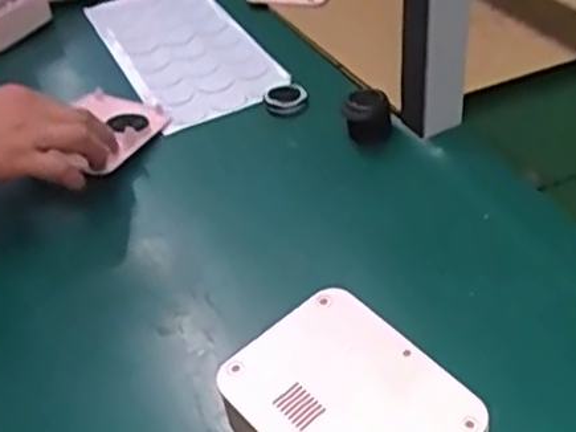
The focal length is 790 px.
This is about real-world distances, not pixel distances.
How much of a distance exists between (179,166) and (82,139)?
98mm

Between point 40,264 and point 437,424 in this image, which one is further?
point 40,264

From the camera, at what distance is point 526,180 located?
638 millimetres

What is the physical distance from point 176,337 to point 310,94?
285mm

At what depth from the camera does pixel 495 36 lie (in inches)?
31.47

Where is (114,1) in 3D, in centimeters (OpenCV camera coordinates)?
(-20.3, -25.1, 93.2)

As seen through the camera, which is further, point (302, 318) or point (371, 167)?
point (371, 167)

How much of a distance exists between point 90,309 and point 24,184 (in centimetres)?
11.2

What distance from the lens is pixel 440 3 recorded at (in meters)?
0.604

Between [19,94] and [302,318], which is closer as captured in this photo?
[302,318]

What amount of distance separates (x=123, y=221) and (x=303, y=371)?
286mm

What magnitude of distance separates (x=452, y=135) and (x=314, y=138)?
122 mm

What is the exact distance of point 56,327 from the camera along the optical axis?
22.52 inches

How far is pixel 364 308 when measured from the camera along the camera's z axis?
45.7 centimetres

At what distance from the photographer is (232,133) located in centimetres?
72.4

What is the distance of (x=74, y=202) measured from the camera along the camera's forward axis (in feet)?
2.144

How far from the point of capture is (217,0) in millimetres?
945

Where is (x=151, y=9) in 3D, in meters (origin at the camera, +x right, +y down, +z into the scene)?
(-0.158, -0.239, 0.919)

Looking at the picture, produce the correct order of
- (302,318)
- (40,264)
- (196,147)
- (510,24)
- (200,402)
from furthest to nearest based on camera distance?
(510,24) > (196,147) > (40,264) > (200,402) > (302,318)

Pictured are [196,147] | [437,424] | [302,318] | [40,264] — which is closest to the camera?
[437,424]

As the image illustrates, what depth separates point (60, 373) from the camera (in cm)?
53.7

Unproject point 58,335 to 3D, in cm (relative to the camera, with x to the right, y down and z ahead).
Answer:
(-16.2, 8.5, 56.5)

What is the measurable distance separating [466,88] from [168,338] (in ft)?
1.110
